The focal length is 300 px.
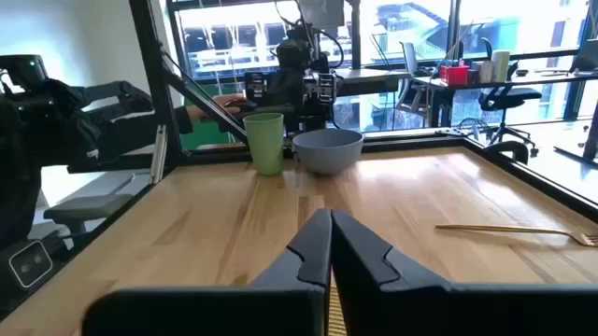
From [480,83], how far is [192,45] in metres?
2.882

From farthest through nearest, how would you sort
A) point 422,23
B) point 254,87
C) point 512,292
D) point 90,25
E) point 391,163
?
point 422,23 > point 90,25 > point 391,163 > point 254,87 > point 512,292

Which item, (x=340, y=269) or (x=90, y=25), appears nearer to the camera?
(x=340, y=269)

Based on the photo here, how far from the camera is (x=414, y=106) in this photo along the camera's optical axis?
123.02 inches

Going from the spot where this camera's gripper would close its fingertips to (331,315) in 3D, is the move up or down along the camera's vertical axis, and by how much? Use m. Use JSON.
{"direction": "down", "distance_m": 0.126}

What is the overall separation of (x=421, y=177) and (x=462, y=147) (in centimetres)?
22.7

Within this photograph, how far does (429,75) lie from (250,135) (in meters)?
2.827

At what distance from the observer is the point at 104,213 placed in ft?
1.846

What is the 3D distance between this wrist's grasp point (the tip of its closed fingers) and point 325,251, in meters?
0.037

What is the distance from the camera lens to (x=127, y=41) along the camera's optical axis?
9.991ft

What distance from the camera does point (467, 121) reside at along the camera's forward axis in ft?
10.999

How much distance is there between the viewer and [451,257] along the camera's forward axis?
369 mm

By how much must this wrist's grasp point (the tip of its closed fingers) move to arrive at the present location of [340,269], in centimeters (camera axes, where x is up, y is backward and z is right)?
(-1.0, 2.3, 0.0)

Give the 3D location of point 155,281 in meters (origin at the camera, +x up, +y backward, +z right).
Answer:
(-0.137, -0.367, -0.182)

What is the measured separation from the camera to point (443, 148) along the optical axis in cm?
74.7

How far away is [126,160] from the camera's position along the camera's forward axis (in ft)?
2.611

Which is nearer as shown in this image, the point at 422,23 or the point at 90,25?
the point at 90,25

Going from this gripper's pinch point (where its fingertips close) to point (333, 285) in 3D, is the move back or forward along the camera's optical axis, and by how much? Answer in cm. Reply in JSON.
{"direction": "forward", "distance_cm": 20.4}

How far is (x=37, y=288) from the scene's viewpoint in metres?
0.366

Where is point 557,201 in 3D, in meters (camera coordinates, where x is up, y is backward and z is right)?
(-0.050, -0.472, 0.398)

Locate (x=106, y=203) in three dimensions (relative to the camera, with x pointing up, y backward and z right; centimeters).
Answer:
(-6.6, -59.1, -39.0)

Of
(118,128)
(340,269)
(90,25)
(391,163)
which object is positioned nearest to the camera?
(340,269)

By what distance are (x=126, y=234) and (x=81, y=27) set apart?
3385 millimetres

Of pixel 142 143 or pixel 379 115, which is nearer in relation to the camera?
pixel 142 143

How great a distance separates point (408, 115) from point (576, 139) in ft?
5.953

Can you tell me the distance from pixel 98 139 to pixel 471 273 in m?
0.866

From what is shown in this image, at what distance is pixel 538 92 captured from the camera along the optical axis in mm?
2843
